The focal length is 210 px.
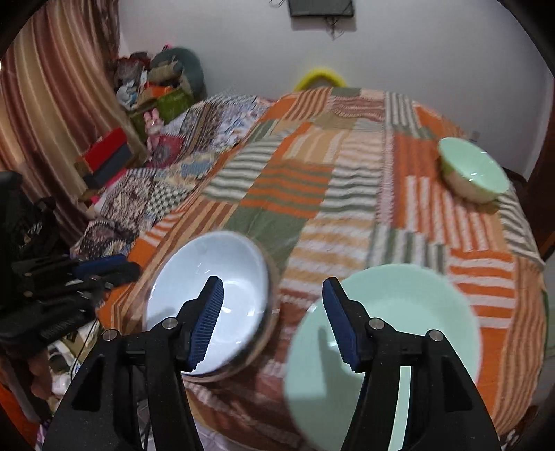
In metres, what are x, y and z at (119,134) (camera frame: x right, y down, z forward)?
(-0.755, -0.476, 0.788)

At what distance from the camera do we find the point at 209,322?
0.087 meters

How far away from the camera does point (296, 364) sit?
15.0cm

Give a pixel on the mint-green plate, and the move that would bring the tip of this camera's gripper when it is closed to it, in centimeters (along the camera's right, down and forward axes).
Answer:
(398, 312), offset (11.9, 4.1, 3.8)

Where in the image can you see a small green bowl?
(473, 170)

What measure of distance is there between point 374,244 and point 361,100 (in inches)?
23.73

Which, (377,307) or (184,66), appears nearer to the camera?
(377,307)

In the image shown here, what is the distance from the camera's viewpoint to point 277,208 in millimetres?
296

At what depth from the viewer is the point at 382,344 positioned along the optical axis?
61mm

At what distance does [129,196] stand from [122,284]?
0.646 meters

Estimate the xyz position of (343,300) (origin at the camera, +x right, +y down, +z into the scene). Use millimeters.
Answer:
(33, 32, 90)

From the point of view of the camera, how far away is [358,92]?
60.4 cm

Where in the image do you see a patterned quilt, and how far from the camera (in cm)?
(156, 187), 60.4 cm

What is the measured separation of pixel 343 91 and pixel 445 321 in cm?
77.3

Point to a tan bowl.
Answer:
(273, 312)

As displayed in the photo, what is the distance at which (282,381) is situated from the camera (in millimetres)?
159

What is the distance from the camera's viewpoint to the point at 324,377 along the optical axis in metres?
0.144

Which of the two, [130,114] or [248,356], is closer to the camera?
[248,356]

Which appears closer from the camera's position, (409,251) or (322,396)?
(322,396)

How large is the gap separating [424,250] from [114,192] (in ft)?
2.931

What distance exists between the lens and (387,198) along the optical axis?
24.6 centimetres
